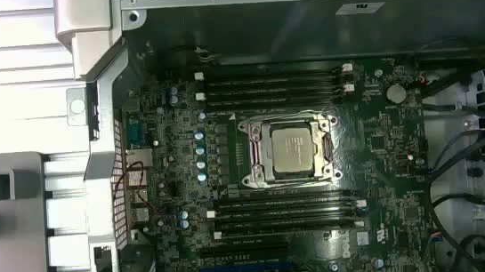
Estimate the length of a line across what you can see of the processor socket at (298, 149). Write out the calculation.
Actual span ≈ 8.3 cm
Endpoints: (250, 152), (332, 147)
Span in pixels = √((332 − 250)² + (152 − 147)²) = 82 px
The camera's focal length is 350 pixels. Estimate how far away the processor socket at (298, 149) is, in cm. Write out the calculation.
Distance from the camera = focal length × actual span ÷ span in pixels = 350 × 8.3 ÷ 82 = 35.4 cm
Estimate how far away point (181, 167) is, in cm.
35.7
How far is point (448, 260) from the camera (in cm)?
35.8
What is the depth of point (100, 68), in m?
0.220
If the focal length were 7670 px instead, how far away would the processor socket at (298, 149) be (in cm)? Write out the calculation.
Distance from the camera = focal length × actual span ÷ span in pixels = 7670 × 8.3 ÷ 82 = 776.4 cm
